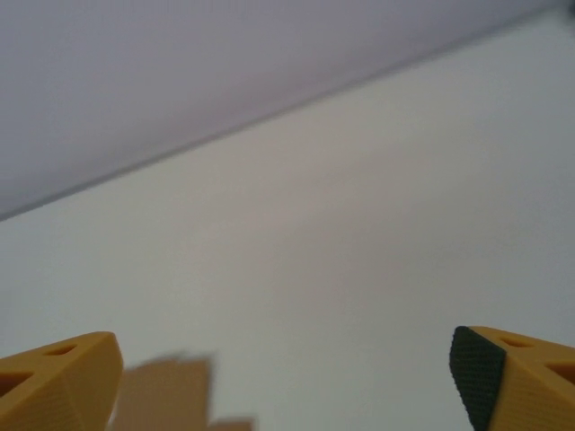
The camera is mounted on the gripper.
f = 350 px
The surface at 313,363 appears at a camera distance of 258 mm.
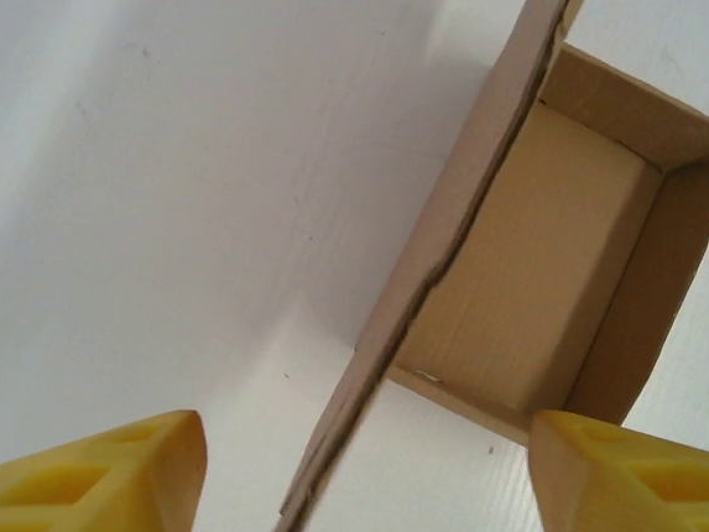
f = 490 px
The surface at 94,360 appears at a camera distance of 216 mm.
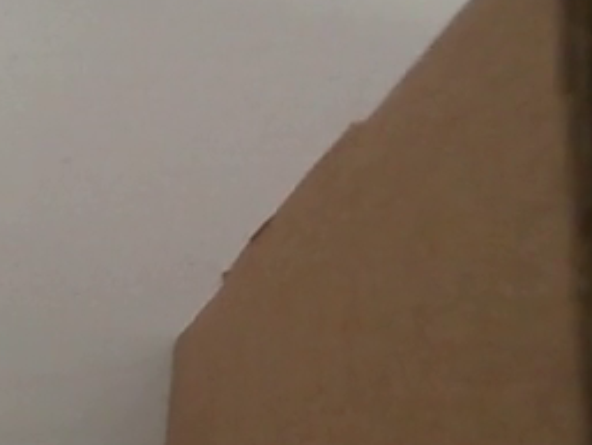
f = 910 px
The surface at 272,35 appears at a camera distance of 165 mm.
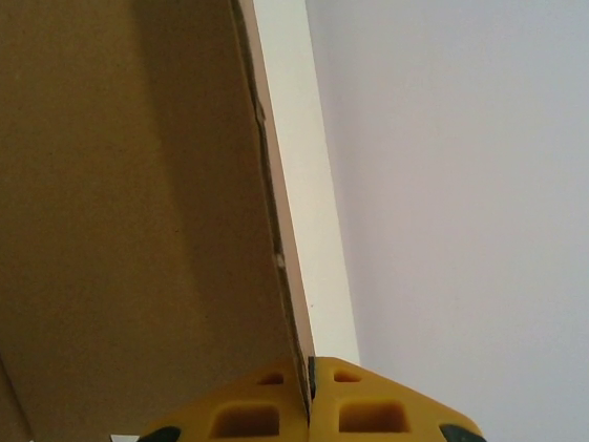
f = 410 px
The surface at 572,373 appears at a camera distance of 447 mm.
